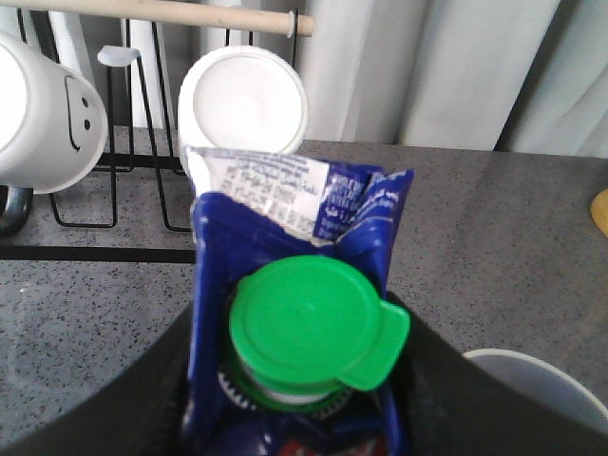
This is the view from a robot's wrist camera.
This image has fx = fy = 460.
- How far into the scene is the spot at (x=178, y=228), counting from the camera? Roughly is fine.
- 38 cm.
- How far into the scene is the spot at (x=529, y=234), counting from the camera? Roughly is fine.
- 44 cm.
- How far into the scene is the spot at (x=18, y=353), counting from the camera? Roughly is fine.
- 29 cm.
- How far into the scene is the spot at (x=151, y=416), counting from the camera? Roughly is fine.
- 7 cm.
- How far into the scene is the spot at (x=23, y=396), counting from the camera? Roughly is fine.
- 27 cm.
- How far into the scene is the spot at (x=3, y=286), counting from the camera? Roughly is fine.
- 33 cm.
